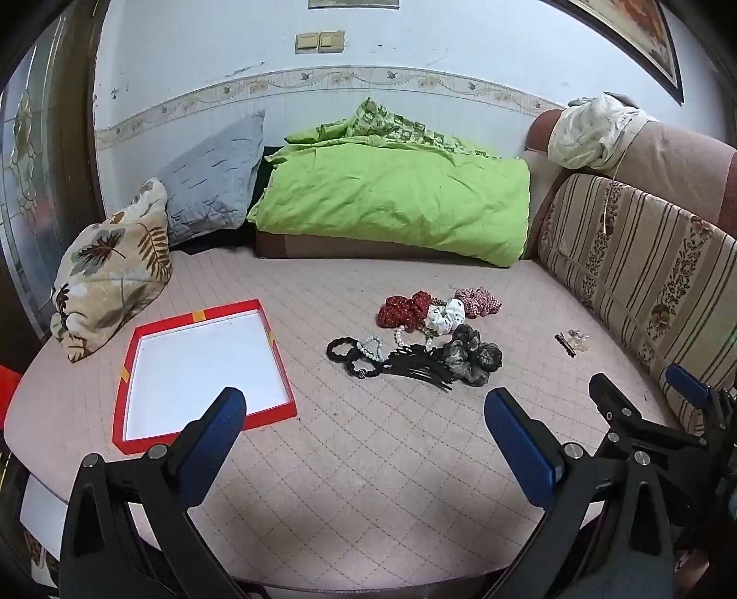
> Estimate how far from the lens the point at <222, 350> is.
16.4in
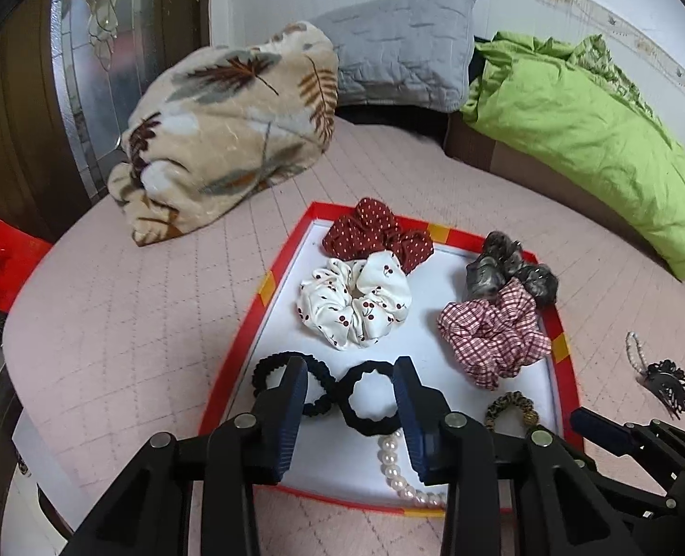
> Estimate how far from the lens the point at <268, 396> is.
3.7in
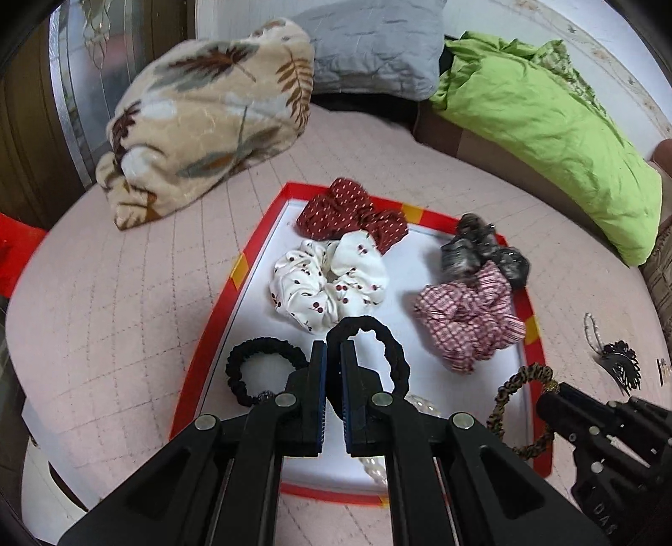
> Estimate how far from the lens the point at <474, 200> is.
14.3in
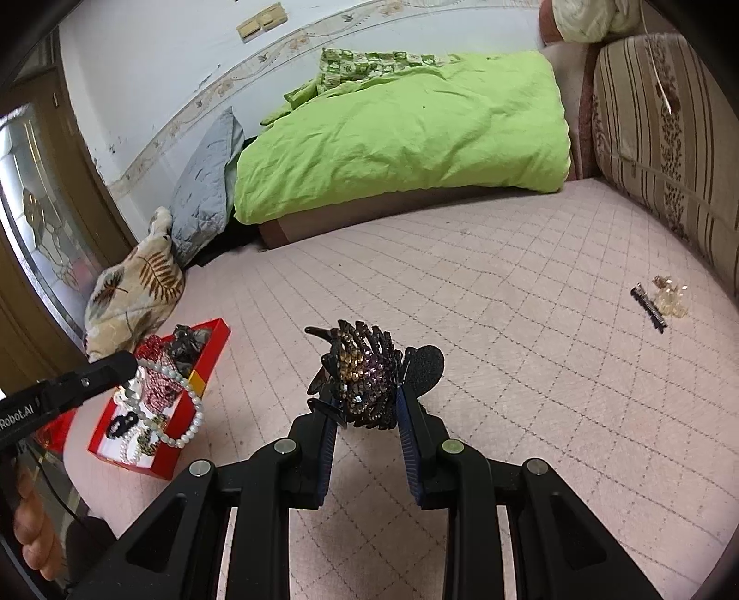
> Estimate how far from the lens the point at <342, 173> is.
18.6in
